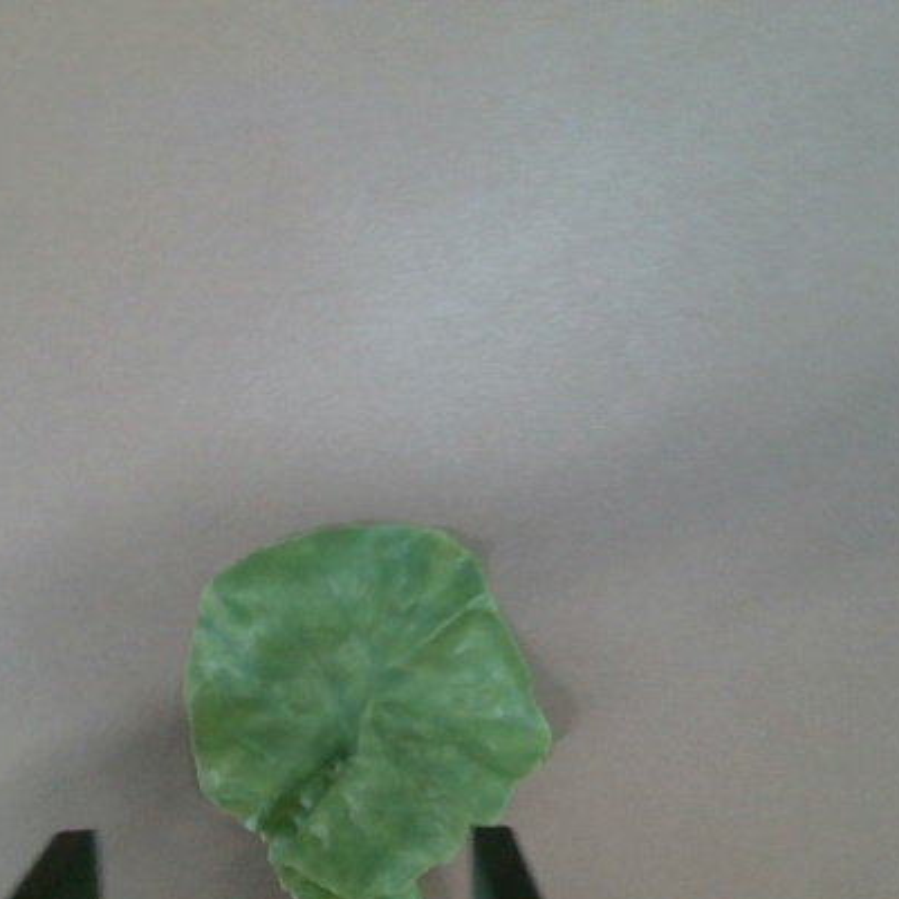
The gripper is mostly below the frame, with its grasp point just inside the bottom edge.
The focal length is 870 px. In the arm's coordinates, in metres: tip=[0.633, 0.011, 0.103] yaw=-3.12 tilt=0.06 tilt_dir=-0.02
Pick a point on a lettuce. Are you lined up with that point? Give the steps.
Lettuce: pixel (366, 718)
Where the gripper would land: (326, 694)
Offset right in the picture ≈ 0.012 m
Offset up in the picture ≈ -0.007 m
Picture right, in the arm's axes = (cos(yaw), sin(yaw)) = (cos(-3.12), sin(-3.12)) = (-1.000, -0.022)
Picture up, in the arm's axes = (-sin(yaw), cos(yaw)) = (0.022, -1.000)
Move = offset right × picture right + offset up × picture up = 0.012 × (-1.000, -0.022) + (-0.007) × (0.022, -1.000) = (-0.012, 0.007) m
New position = tip + move = (0.633, 0.011) + (-0.012, 0.007) = (0.621, 0.018) m
Length of the move = √((-0.012)² + 0.007²) = 0.014 m
Lined up (within 0.02 m)? 0.014 < 0.02, so yes
